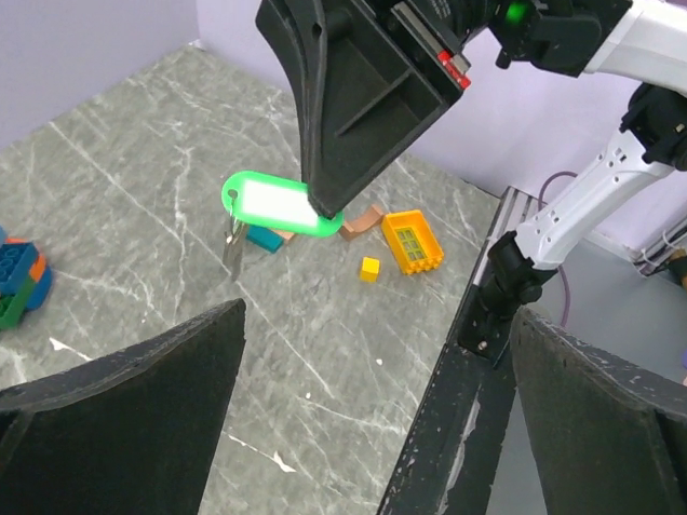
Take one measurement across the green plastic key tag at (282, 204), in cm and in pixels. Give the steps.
Physical size: about 4.8 cm
Edges: (223, 191), (343, 218)
Size in pixels = sqrt((343 - 223)^2 + (218 - 191)^2) = 123 px
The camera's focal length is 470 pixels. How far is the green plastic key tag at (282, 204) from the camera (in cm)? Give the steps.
Distance from the camera = focal length * physical size / size in pixels = 470 * 4.8 / 123 = 18.3 cm
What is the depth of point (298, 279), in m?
0.679
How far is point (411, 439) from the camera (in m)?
0.585
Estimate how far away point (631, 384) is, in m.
0.085
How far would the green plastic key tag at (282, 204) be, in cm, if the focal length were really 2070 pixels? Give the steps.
Distance from the camera = focal length * physical size / size in pixels = 2070 * 4.8 / 123 = 80.8 cm
